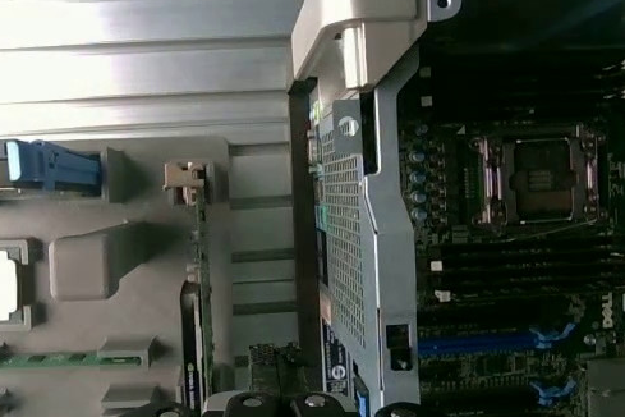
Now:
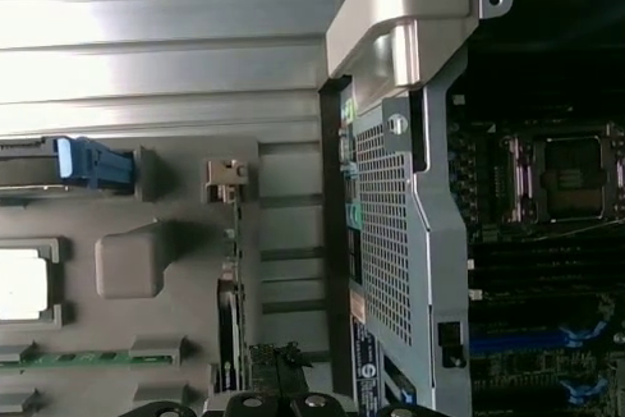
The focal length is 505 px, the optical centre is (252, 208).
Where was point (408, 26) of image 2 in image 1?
[357, 28]
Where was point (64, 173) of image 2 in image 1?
[13, 176]
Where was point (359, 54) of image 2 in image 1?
[318, 56]
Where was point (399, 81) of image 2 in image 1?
[349, 83]
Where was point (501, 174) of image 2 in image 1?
[471, 175]
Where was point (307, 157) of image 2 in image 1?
[279, 159]
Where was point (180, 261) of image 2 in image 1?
[151, 262]
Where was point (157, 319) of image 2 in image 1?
[128, 320]
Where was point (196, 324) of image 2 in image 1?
[166, 325]
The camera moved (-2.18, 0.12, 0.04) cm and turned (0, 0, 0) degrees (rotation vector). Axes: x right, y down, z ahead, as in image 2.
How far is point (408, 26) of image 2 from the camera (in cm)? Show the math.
In image 1: (357, 28)
Lens distortion: small
Without the rotation = (357, 28) rotated by (0, 0, 0) degrees = (357, 28)
Disparity in x = 357 - 408 = -51 px
Pixels from centre = 357 - 252 = 105 px
Depth = (focal length * move right - pixels from centre * move ahead) / disparity = (505 * (-2.18) - 105 * 0.04) / (-51) = (-1100.9 - 4.2) / (-51) = -1105.1 / (-51) = 21.7 cm
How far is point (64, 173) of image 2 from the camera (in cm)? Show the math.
In image 1: (13, 176)
Lens distortion: small
Without the rotation = (13, 176) rotated by (0, 0, 0) degrees = (13, 176)
Disparity in x = 13 - 64 = -51 px
Pixels from centre = 13 - 252 = -239 px
Depth = (focal length * move right - pixels from centre * move ahead) / disparity = (505 * (-2.18) - (-239) * 0.04) / (-51) = (-1100.9 - (-9.56)) / (-51) = -1091.34 / (-51) = 21.4 cm
